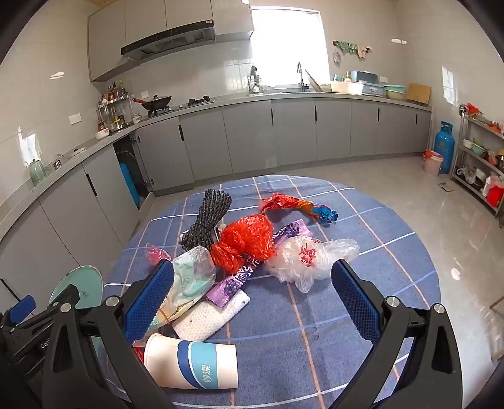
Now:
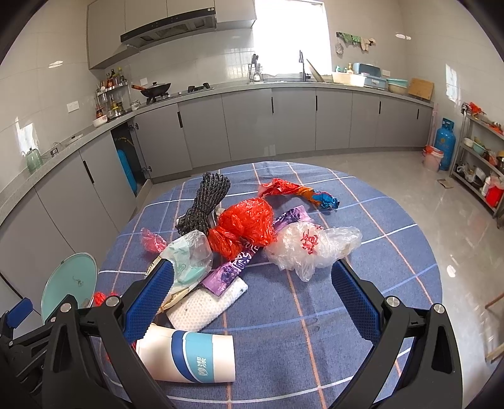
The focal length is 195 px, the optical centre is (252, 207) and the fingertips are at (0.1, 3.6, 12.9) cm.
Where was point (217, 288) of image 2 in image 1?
[220, 300]
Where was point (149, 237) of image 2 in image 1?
[154, 251]
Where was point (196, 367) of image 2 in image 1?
[201, 374]
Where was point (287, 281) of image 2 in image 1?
[287, 293]
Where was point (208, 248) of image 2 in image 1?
[211, 263]
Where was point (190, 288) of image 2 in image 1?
[194, 300]
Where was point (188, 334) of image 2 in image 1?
[193, 343]
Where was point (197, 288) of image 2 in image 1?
[201, 300]
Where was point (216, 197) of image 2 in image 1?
[218, 214]
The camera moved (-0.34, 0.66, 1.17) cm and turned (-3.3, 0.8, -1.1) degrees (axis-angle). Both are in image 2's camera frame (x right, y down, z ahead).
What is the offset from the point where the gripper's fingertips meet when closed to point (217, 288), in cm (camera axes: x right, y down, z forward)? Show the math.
Same point in image 1: (220, 300)
Lens distortion: small
With the camera's turn undone = (220, 300) rotated by (3.3, -0.8, 1.1) degrees = (216, 286)
Shift in y = 286 - 288 = -2 px, too small to triangulate
Depth ≈ 21.4 cm
Right of the camera ≈ -4.1 cm
Down from the camera ≈ 9.6 cm
Offset = (right, down, depth) - fingertips = (-4.1, 9.6, 21.4) - (0.1, 3.6, 12.9) = (-4.2, 6.0, 8.5) cm
Between the fingers? no
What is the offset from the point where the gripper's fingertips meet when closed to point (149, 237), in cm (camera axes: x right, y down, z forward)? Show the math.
Same point in image 1: (154, 251)
Lens distortion: too large to triangulate
Depth ≈ 27.4 cm
Right of the camera ≈ -16.3 cm
Down from the camera ≈ 4.7 cm
Offset = (right, down, depth) - fingertips = (-16.3, 4.7, 27.4) - (0.1, 3.6, 12.9) = (-16.4, 1.1, 14.5) cm
Between the fingers? no
